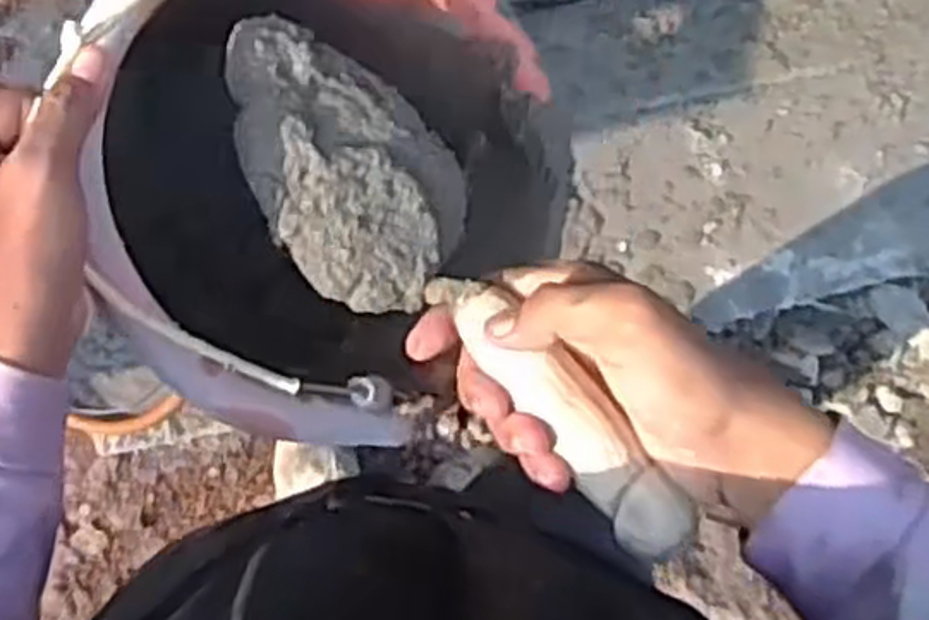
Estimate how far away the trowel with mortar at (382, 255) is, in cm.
48.7
